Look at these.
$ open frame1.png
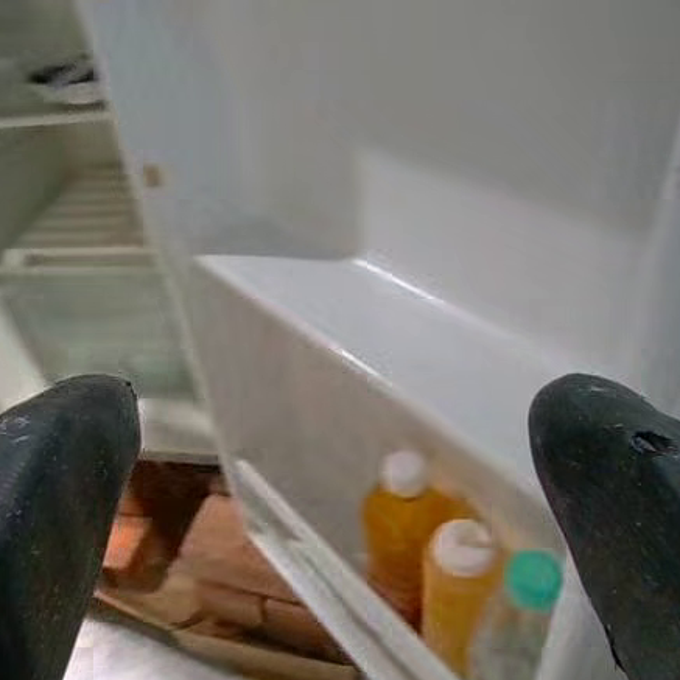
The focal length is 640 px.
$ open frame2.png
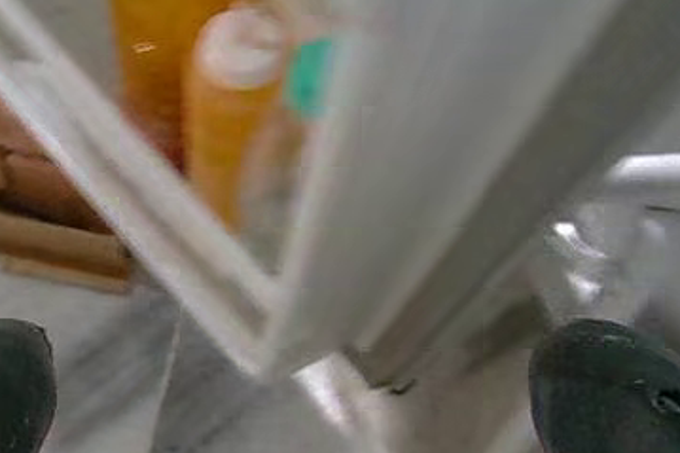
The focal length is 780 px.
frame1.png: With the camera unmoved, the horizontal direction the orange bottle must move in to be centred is left.
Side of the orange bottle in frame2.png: left.
